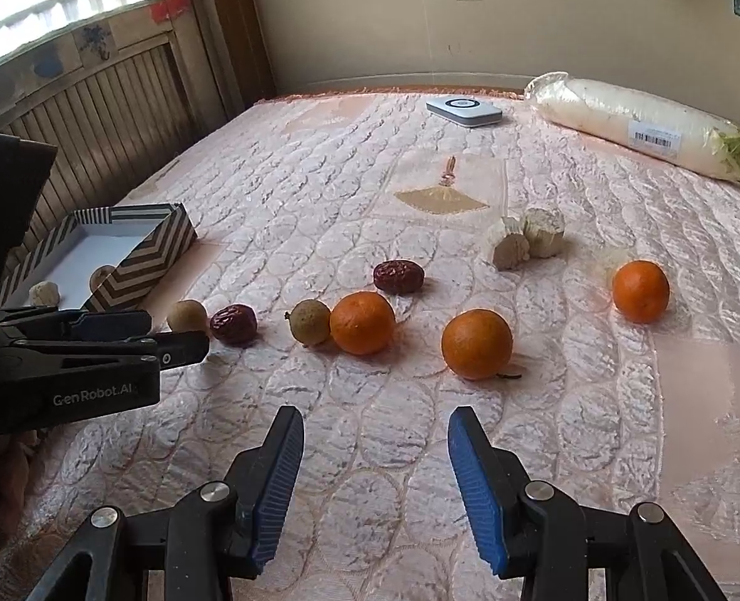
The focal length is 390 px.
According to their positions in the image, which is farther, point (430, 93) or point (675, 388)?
point (430, 93)

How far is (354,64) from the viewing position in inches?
28.04

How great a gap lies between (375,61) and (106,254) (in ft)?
2.120

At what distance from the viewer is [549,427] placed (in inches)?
5.80

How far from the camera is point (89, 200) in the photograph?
0.485 meters

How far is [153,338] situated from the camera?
0.165 m

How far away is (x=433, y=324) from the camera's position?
0.200 m

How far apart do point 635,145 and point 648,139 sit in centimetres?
1.9

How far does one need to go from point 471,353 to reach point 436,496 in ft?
0.199

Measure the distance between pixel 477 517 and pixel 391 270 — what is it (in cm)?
15.4

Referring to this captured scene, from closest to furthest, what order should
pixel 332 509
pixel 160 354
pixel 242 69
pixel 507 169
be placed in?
pixel 332 509 → pixel 160 354 → pixel 507 169 → pixel 242 69

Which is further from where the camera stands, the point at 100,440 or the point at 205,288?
the point at 205,288

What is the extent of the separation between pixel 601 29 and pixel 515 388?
72.4 cm

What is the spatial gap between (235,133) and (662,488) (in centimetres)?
62.8

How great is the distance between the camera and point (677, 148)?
0.279 m

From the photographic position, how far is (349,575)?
11.6 cm

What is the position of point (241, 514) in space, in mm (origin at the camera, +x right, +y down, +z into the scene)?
(-25, 42, 65)

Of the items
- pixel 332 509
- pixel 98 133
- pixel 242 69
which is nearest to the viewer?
pixel 332 509

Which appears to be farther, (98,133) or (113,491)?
(98,133)

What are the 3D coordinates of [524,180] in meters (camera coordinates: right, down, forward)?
(0.131, -0.104, 0.300)

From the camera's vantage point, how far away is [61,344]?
0.120 metres

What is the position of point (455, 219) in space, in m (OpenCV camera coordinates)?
(0.061, -0.059, 0.269)

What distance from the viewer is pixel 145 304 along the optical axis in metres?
0.253
